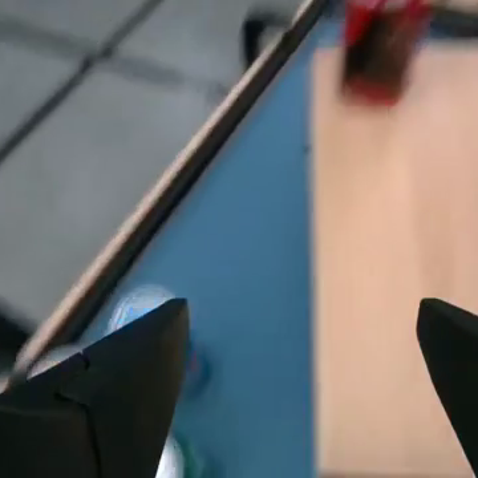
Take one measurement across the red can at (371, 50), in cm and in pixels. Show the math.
Physical size ≈ 5.4 cm
Edge pixels: (345, 50), (412, 52)
Apparent size = √((412 - 345)² + (52 - 50)²) = 67 px
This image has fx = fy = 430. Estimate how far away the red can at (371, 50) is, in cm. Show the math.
Distance = focal length · physical size / apparent size = 430 · 5.4 / 67 = 34.7 cm
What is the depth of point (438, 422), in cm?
26.1
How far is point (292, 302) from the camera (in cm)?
47.0
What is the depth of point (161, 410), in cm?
8.6
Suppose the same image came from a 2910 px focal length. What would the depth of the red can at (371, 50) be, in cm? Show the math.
Distance = focal length · physical size / apparent size = 2910 · 5.4 / 67 = 234.5 cm
